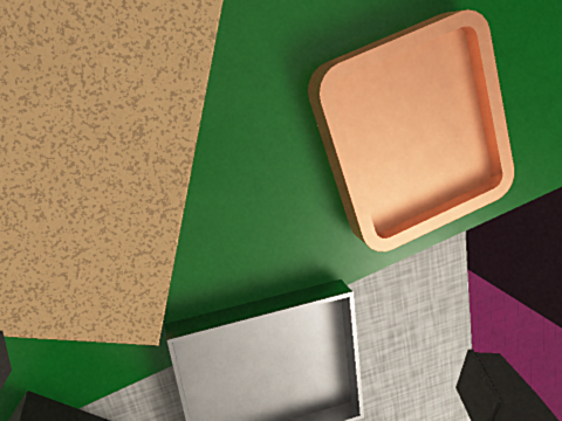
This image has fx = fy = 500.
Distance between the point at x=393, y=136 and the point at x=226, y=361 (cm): 13.8 cm
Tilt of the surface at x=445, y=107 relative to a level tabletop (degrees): 0°
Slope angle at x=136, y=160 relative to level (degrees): 0°
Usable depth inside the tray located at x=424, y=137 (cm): 0.8 cm
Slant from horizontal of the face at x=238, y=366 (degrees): 0°
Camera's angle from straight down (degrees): 25°
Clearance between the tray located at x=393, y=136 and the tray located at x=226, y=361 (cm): 2.3 cm
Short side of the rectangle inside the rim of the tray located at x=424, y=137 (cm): 7.1 cm
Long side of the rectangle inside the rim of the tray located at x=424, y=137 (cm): 8.0 cm
